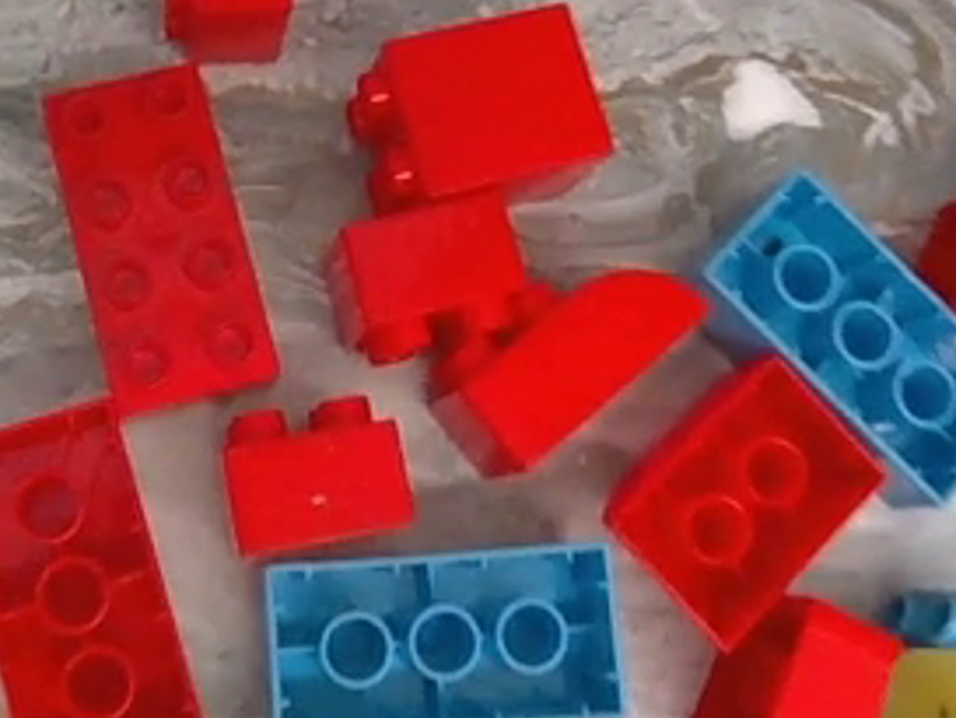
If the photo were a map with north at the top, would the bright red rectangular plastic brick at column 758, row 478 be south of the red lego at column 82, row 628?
no
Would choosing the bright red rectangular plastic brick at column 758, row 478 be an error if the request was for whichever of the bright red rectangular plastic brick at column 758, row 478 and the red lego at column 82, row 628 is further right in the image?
no
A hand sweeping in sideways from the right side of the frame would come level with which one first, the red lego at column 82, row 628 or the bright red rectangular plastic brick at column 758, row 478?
the bright red rectangular plastic brick
